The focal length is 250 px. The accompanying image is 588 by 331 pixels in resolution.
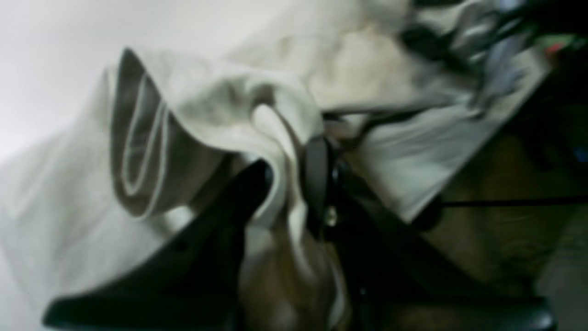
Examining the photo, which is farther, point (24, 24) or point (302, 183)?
point (24, 24)

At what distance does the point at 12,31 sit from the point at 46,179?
0.357 feet

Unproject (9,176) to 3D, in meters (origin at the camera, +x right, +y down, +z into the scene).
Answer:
(-0.156, 0.005, 0.131)

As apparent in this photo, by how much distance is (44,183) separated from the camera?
0.427ft

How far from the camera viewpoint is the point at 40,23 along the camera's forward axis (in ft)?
0.519

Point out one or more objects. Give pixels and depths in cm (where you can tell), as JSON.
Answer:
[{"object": "white desk", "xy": [55, 55], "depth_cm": 15.7}, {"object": "pale grey-beige t-shirt", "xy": [206, 110]}]

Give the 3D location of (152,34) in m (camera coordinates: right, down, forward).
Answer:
(-0.101, -0.093, 0.171)

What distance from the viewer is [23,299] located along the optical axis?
0.123m

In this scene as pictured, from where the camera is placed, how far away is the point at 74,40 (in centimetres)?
16.1

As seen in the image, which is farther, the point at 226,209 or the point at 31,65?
the point at 31,65

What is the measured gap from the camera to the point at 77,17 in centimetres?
16.4

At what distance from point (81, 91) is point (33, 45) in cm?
4.5

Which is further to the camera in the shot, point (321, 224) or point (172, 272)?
point (321, 224)

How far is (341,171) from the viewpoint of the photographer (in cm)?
9.3

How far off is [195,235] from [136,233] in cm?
9.4

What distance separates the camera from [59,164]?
13.4 centimetres

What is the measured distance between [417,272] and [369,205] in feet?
0.078

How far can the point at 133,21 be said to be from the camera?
6.71 inches
